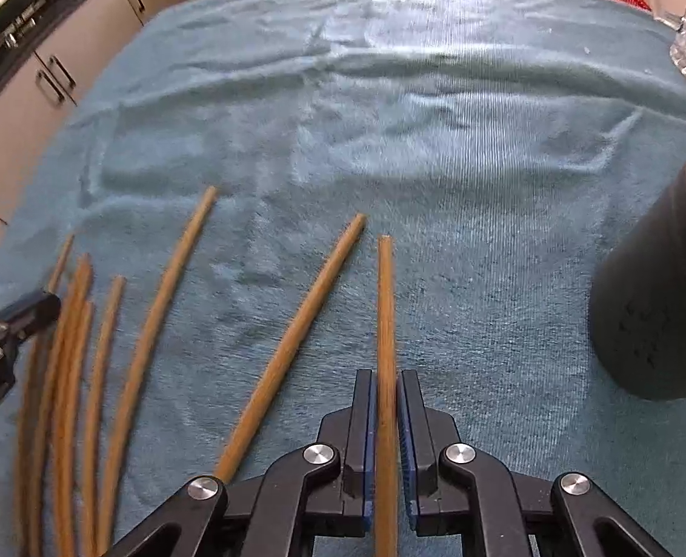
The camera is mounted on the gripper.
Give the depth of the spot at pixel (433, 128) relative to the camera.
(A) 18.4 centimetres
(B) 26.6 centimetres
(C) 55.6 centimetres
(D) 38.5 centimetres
A

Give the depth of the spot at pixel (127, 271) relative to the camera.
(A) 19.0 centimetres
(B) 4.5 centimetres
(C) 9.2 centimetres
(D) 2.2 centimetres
A

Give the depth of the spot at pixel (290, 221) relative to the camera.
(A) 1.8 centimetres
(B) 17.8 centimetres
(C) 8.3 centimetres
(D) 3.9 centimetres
B

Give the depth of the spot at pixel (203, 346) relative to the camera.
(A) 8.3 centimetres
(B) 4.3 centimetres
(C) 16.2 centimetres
C

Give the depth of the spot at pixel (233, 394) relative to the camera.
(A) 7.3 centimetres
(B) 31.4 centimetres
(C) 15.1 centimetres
C

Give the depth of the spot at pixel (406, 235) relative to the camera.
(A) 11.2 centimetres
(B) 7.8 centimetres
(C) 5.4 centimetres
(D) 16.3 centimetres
D

